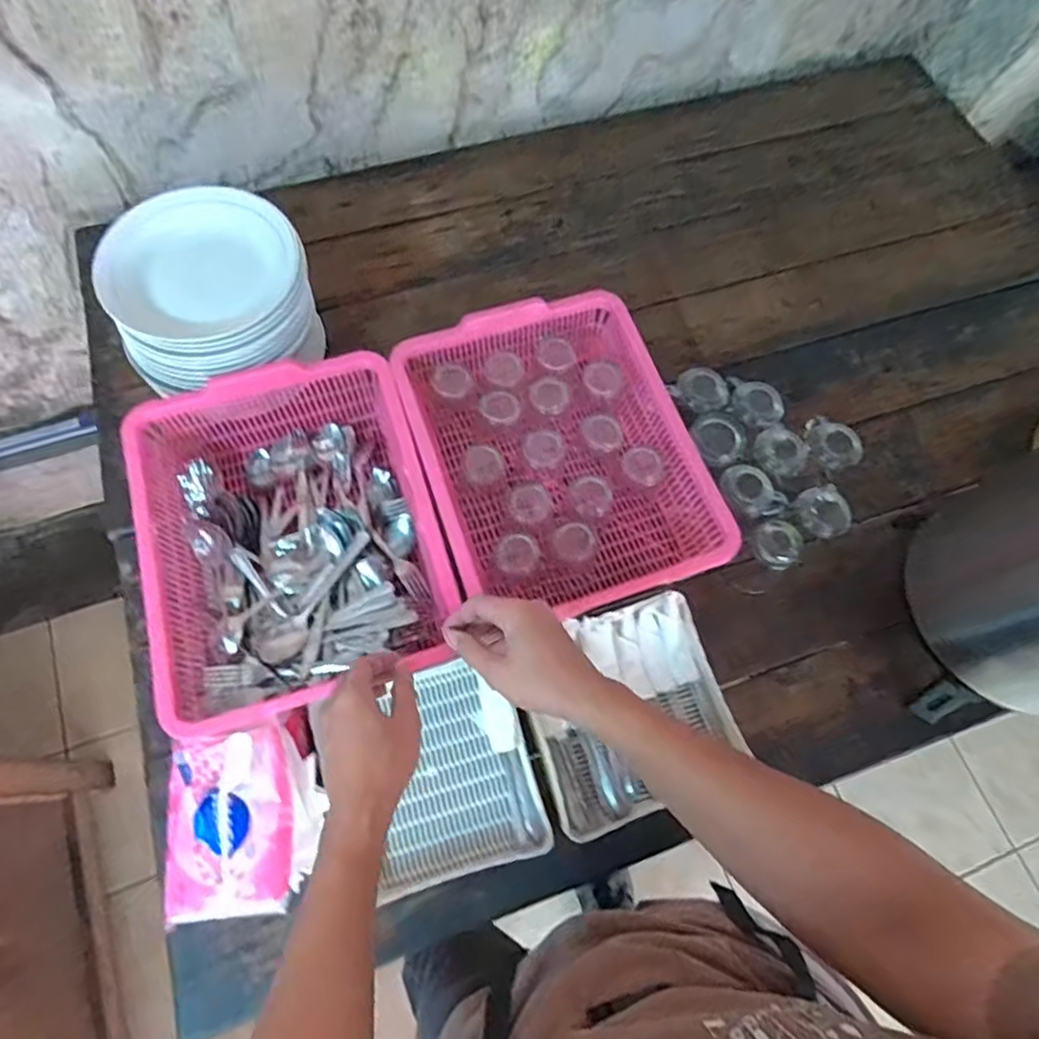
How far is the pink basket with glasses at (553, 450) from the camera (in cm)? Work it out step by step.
Opposite edges: (515, 302), (615, 602)
Real size ≈ 39.4 cm
Size in the image = sqrt((615 - 515)^2 + (602 - 302)^2) = 316 px
Focal length ≈ 640 px
Distance = focal length * real size / size in the image = 640 * 39.4 / 316 = 79.8 cm
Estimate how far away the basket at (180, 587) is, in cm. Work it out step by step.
Opposite edges: (220, 377), (313, 702)
Real size ≈ 39.1 cm
Size in the image = sqrt((313 - 220)^2 + (702 - 377)^2) = 338 px
Distance = focal length * real size / size in the image = 640 * 39.1 / 338 = 74.0 cm
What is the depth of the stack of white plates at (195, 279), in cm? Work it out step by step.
Opposite edges: (98, 301), (305, 251)
Real size ≈ 26.3 cm
Size in the image = sqrt((305 - 98)^2 + (301 - 251)^2) = 213 px
Distance = focal length * real size / size in the image = 640 * 26.3 / 213 = 79.0 cm
